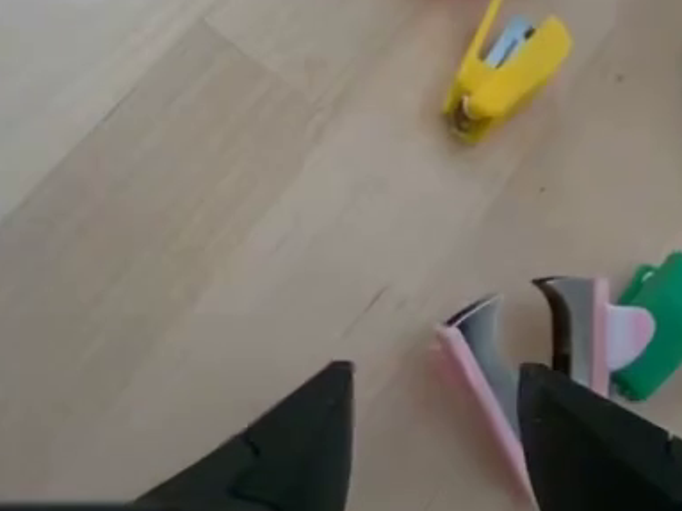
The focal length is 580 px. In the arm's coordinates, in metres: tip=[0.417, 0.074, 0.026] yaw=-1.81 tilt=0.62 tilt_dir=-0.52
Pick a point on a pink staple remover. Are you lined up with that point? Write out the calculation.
Pink staple remover: at (488, 358)
Where the gripper would land if lowered straight down: (400, 397)
Gap right in the picture ≈ 0.021 m
Gap up in the picture ≈ 0.010 m
Picture right, in the arm's axes = (cos(yaw), sin(yaw)) = (cos(-1.81), sin(-1.81)) = (-0.237, -0.972)
Picture up, in the arm's axes = (-sin(yaw), cos(yaw)) = (0.972, -0.237)
Move = gap right · picture right + gap up · picture up = 0.021 · (-0.237, -0.972) + 0.010 · (0.972, -0.237) = (0.005, -0.023) m
Target = tip + move = (0.417, 0.074) + (0.005, -0.023) = (0.422, 0.051) m
Distance to move = √(0.005² + (-0.023)²) = 0.024 m
Lined up (within 0.02 m)? 0.024 ≥ 0.02, so no
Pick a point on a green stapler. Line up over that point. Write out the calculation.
Green stapler: at (668, 319)
Where the gripper would land if lowered straight down: (400, 397)
Gap right in the picture ≈ 0.065 m
Gap up in the picture ≈ 0.020 m
Picture right, in the arm's axes = (cos(yaw), sin(yaw)) = (cos(-1.81), sin(-1.81)) = (-0.237, -0.972)
Picture up, in the arm's axes = (-sin(yaw), cos(yaw)) = (0.972, -0.237)
Move = gap right · picture right + gap up · picture up = 0.065 · (-0.237, -0.972) + 0.020 · (0.972, -0.237) = (0.004, -0.068) m
Target = tip + move = (0.417, 0.074) + (0.004, -0.068) = (0.421, 0.006) m
Distance to move = √(0.004² + (-0.068)²) = 0.068 m
Already lined up (within 0.02 m)? 0.068 ≥ 0.02, so no
